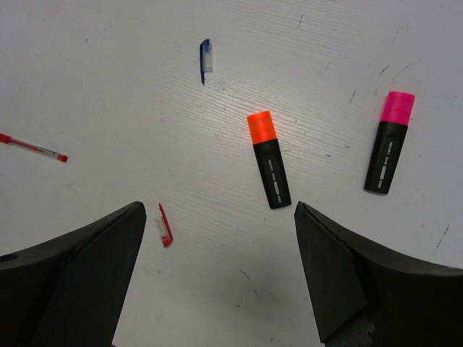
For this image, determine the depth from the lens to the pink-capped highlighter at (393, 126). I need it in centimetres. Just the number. 28.7
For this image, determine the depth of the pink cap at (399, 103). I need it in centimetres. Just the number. 28.6
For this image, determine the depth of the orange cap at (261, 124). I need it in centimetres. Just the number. 30.6
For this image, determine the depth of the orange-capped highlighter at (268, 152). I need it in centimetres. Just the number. 30.4
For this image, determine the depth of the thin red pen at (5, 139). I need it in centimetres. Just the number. 36.4
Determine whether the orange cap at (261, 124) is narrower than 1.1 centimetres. No
